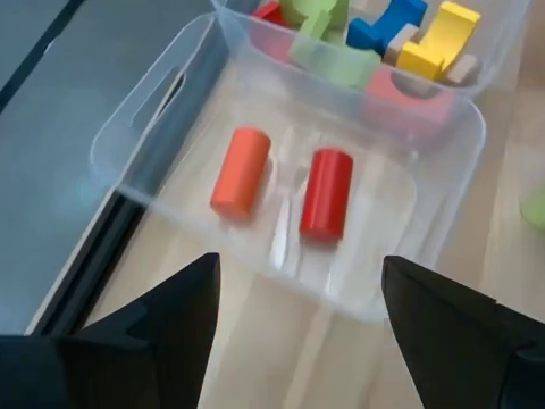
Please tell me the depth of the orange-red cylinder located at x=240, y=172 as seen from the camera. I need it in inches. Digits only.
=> 9.9
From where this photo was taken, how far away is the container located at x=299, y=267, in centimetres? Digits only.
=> 25.8
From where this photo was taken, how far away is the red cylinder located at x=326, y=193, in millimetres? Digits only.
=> 246
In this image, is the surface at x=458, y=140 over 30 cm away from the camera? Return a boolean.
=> false
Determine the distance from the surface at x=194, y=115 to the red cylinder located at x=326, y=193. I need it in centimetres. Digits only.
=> 13.3
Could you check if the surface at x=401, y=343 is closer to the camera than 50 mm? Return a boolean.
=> false
